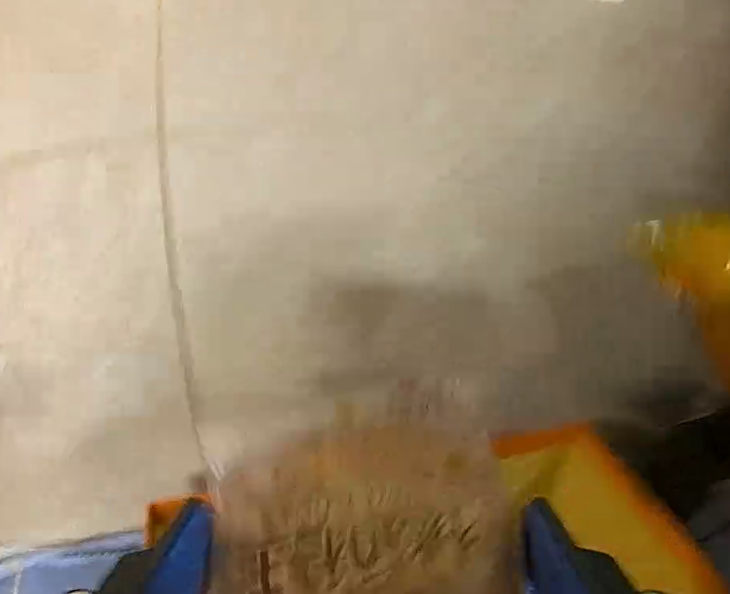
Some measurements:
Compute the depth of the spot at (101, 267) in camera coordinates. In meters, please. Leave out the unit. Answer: 0.263
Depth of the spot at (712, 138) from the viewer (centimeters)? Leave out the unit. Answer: 31.9
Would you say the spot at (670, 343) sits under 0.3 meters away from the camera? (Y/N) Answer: N
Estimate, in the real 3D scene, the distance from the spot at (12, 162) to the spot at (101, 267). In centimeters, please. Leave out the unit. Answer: 8.9
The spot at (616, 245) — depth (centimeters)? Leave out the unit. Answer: 34.1
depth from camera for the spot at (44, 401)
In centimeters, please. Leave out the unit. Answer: 28.4
